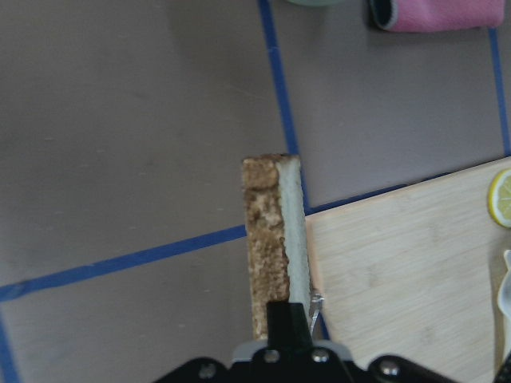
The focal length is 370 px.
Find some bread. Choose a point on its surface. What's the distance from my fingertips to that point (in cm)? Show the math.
Where the fingertips would meet: pixel (284, 325), depth ≈ 16.0 cm
Bread: pixel (272, 185), depth ≈ 16.2 cm
Ahead = object depth - fingertip depth = 16.2 - 16.0 = 0.2 cm
Right of the fingertips ≈ -0.5 cm
Down from the fingertips ≈ -6.0 cm
Total distance = sqrt(ahead^2 + right^2 + down^2) = sqrt(0.2^2 + (-0.5)^2 + (-6.0)^2) = 6.0 cm
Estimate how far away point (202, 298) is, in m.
0.311
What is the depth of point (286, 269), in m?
0.159
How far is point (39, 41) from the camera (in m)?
0.266
